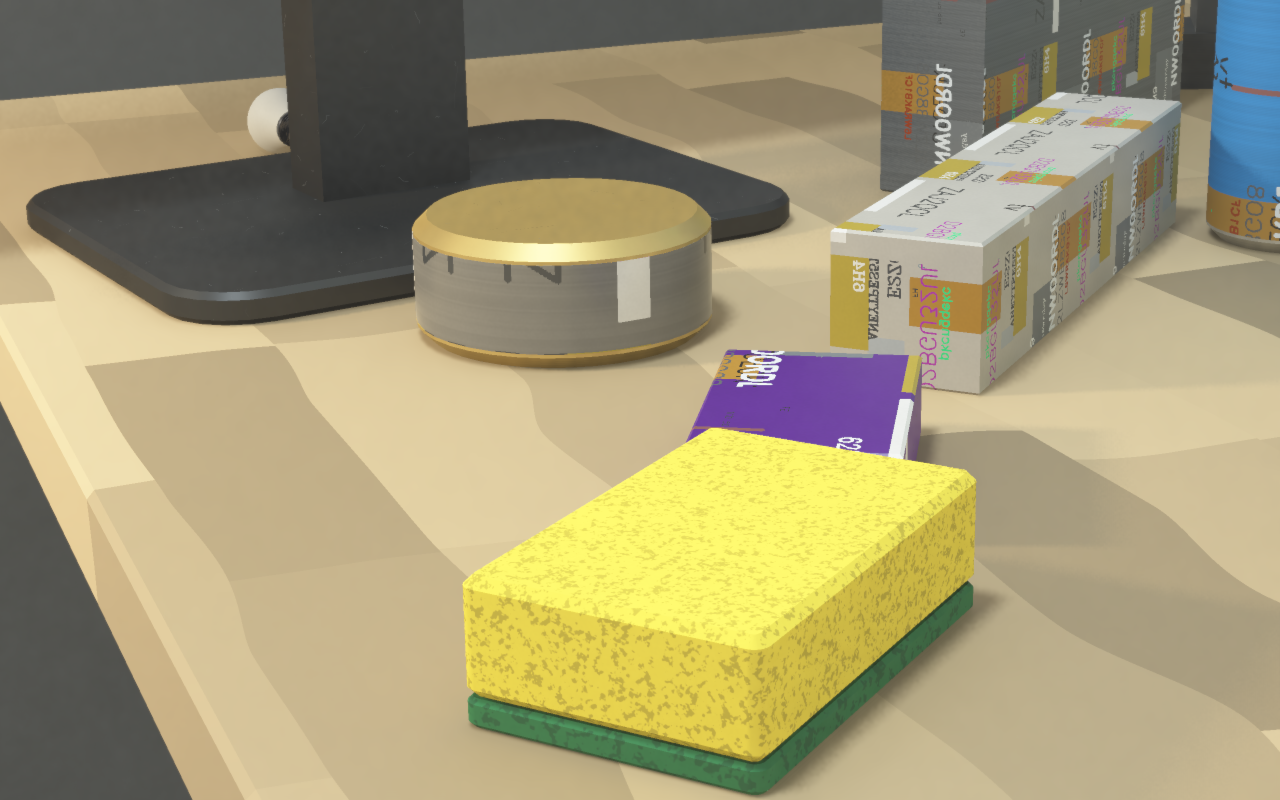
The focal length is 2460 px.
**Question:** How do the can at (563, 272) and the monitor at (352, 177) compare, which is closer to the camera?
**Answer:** can

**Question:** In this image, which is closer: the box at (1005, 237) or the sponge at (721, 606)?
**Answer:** sponge

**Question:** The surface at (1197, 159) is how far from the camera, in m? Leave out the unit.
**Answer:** 0.897

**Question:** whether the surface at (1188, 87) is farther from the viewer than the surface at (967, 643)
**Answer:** Yep

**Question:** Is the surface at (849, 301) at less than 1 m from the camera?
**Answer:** Yep

